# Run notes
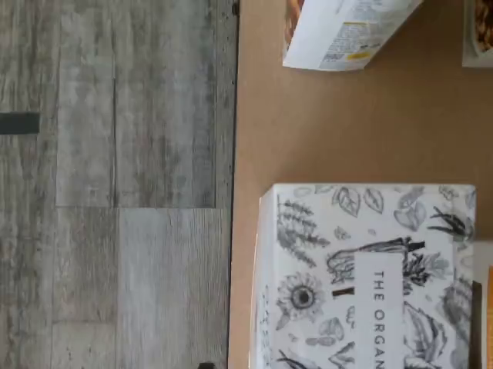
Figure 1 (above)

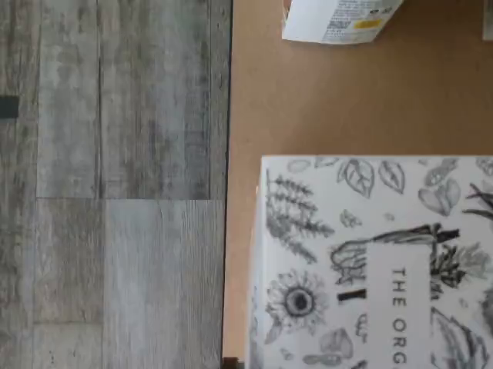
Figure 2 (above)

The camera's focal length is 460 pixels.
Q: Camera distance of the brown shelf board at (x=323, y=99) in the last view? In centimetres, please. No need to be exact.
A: 30 cm.
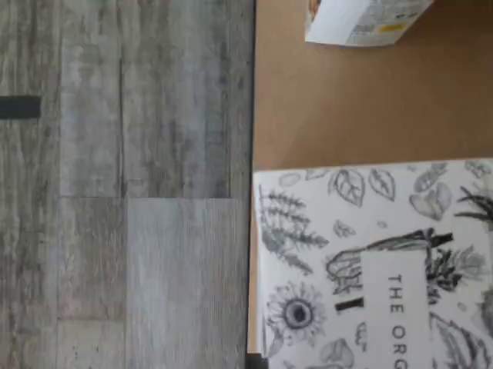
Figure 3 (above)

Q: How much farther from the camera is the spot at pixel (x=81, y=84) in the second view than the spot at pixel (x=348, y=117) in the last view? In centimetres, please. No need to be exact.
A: 7 cm.
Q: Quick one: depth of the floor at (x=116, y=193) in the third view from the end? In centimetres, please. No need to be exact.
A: 40 cm.
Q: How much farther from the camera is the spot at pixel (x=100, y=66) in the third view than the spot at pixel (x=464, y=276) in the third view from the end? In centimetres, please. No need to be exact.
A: 23 cm.
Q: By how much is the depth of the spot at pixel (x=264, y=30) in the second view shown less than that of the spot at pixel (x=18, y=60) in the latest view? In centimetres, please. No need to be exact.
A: 8 cm.
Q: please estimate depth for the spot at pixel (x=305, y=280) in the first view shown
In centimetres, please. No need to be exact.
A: 14 cm.
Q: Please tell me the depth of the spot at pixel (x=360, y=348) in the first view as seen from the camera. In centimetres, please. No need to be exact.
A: 14 cm.
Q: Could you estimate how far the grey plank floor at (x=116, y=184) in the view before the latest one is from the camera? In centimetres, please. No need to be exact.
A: 37 cm.
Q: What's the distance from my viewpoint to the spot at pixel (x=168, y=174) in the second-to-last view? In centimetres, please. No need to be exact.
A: 37 cm.
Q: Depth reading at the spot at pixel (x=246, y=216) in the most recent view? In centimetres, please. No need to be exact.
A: 37 cm.
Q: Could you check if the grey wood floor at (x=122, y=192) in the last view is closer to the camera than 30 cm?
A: No.
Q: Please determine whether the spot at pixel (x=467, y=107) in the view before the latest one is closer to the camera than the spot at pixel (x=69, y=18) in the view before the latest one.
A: Yes.
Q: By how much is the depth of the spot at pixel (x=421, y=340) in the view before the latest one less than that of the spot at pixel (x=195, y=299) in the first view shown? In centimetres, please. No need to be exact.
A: 29 cm.
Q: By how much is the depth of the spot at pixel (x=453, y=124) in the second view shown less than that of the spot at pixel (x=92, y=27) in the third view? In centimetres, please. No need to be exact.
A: 8 cm.
